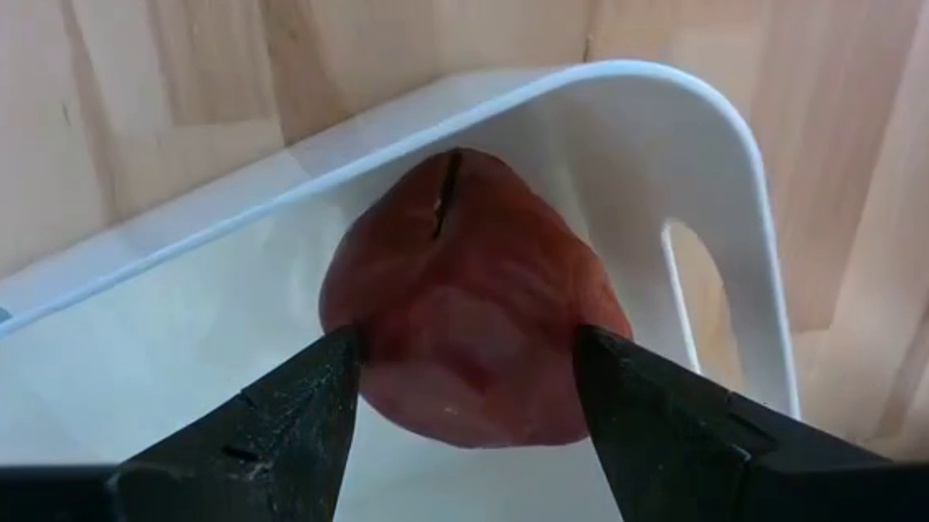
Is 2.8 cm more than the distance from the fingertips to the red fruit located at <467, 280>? Yep
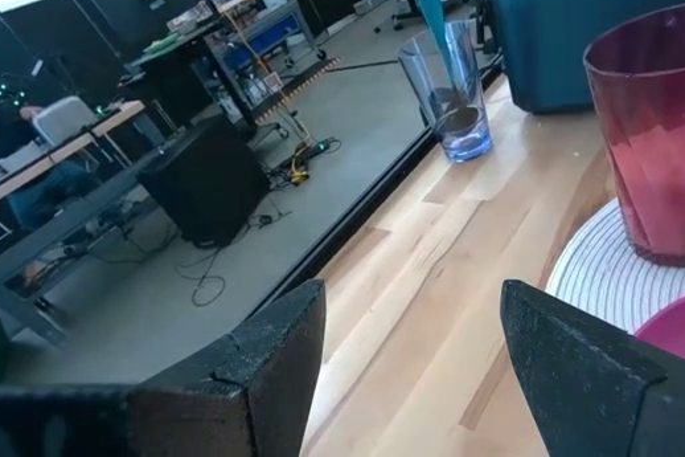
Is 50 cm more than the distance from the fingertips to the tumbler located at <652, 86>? Yep
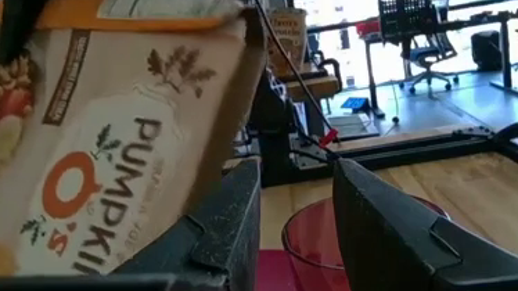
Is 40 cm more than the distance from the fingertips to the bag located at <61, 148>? Yep
